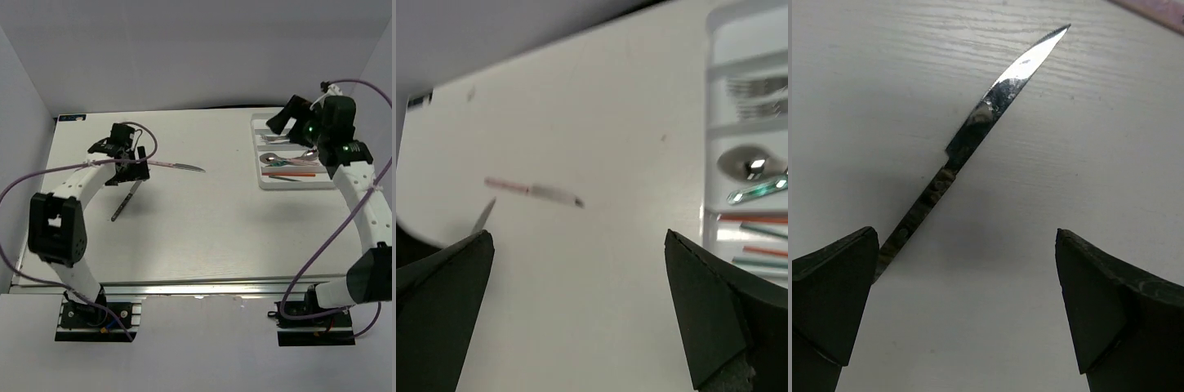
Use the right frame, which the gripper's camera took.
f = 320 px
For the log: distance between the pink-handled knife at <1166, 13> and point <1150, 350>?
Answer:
20.4 centimetres
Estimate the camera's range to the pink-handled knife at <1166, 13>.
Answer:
19.6 centimetres or so.
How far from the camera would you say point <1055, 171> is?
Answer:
That's 22.8 centimetres.
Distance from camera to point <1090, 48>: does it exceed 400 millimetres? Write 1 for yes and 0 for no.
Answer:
0
